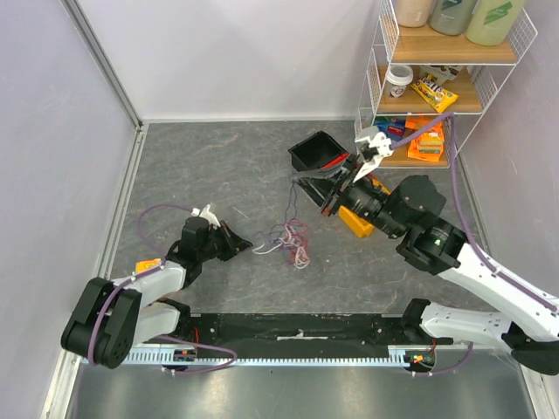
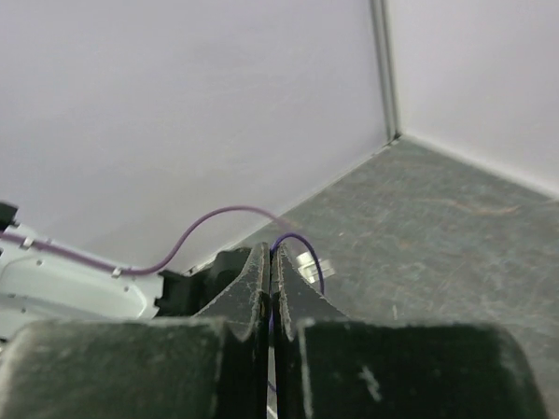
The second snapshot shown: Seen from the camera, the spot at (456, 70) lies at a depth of 74 centimetres.
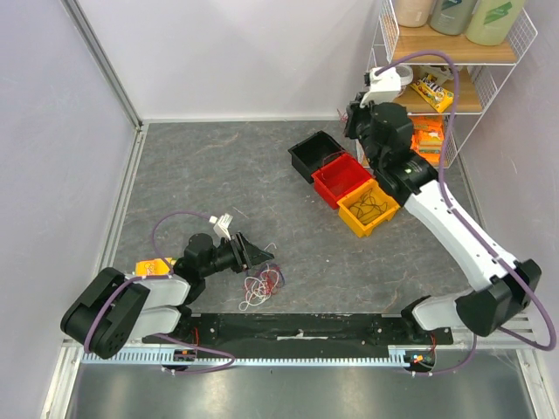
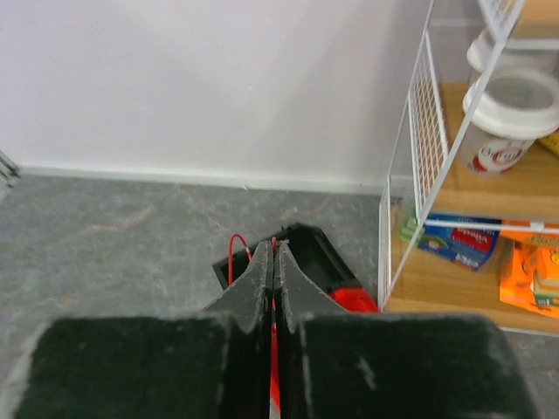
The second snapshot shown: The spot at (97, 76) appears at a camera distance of 61 centimetres.
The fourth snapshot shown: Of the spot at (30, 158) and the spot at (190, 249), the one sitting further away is the spot at (30, 158).
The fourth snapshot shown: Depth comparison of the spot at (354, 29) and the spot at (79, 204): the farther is the spot at (79, 204).
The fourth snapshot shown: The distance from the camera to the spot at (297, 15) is 42 centimetres.
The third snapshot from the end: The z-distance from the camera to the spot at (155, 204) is 77 centimetres.
